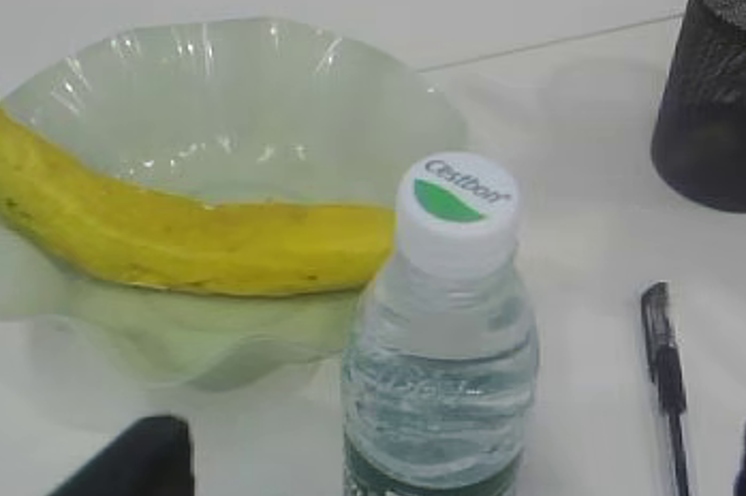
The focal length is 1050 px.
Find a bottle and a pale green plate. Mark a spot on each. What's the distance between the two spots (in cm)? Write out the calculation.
Bottle: at (441, 353), depth ~ 28.9 cm
Pale green plate: at (253, 107), depth ~ 52.8 cm
Difference in the image plane ~ 13.2 cm
Depth difference = 52.8 - 28.9 = 23.9 cm
Total distance = sqrt(difference in the image plane**2 + depth difference**2) = sqrt(13.2**2 + 23.9**2) = 27.3 cm
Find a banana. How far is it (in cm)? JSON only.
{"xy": [125, 234], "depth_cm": 44.4}
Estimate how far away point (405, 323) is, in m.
0.286
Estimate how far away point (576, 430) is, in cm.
43.1
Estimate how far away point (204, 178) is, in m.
0.516
